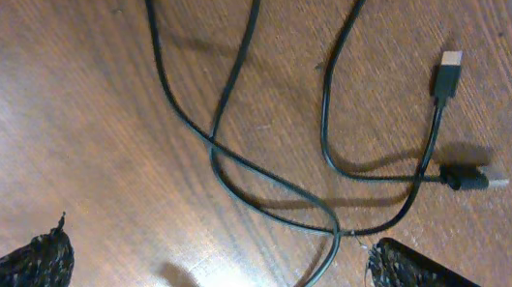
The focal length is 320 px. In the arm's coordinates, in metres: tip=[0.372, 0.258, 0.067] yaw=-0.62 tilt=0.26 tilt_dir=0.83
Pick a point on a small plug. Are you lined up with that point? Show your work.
Small plug: pixel (464, 177)
Spot straight below the gripper: (223, 174)
Error right in the image ≈ 0.129 m
Error up in the image ≈ 0.000 m
Image right, in the arm's axes = (cos(yaw), sin(yaw)) = (cos(-0.62), sin(-0.62)) = (0.814, -0.581)
Image up, in the arm's axes = (-sin(yaw), cos(yaw)) = (0.581, 0.814)
Move = error right × image right + error up × image up = 0.129 × (0.814, -0.581) + 0.000 × (0.581, 0.814) = (0.105, -0.075) m
Target = tip + move = (0.372, 0.258) + (0.105, -0.075) = (0.477, 0.183) m
Length of the move = √(0.105² + (-0.075)²) = 0.129 m
Lined up (within 0.02 m)? 0.129 ≥ 0.02, so no
